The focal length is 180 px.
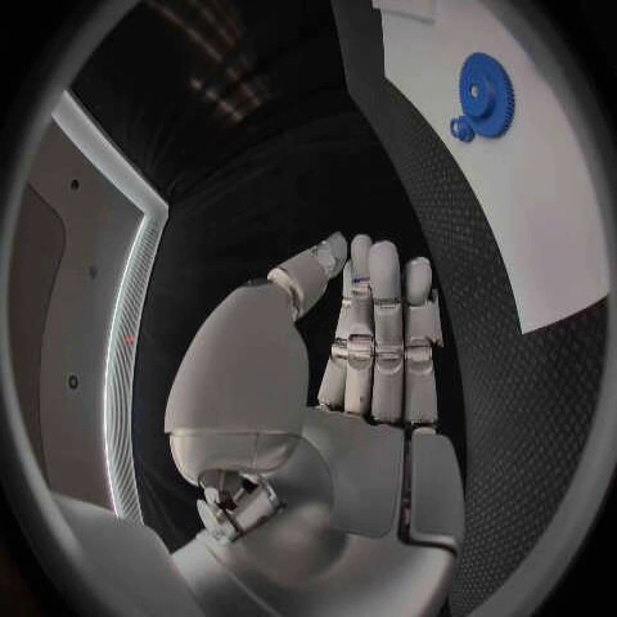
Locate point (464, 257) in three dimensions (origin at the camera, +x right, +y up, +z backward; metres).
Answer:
(0.194, 0.053, -0.169)

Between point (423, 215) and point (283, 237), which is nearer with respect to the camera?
point (423, 215)

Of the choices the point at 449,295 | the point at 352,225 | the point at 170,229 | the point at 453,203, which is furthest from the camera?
the point at 170,229

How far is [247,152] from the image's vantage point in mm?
1091

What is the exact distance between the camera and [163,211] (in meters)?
1.20

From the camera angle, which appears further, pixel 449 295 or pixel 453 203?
pixel 449 295

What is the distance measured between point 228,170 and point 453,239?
1466 mm

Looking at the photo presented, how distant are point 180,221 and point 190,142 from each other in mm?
526

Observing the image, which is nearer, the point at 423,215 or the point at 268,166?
the point at 423,215

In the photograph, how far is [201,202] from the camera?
1.10m

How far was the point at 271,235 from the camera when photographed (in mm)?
796

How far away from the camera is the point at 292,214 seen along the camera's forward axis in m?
0.80

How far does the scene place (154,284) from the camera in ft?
3.45

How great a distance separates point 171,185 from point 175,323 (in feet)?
3.64

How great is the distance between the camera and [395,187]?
2.243 feet

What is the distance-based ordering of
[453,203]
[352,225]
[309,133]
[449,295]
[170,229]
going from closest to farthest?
1. [453,203]
2. [449,295]
3. [352,225]
4. [309,133]
5. [170,229]

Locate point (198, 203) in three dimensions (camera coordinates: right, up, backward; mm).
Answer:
(-880, 667, -1109)

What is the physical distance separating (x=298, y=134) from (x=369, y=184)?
66.1 cm

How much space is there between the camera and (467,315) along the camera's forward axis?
0.598ft

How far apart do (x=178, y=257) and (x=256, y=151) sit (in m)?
0.84

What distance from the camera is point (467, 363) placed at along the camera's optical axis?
19.2 cm

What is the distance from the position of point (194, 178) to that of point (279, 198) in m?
1.01

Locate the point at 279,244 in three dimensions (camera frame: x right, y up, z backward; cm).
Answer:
(-14.5, 23.8, -76.9)
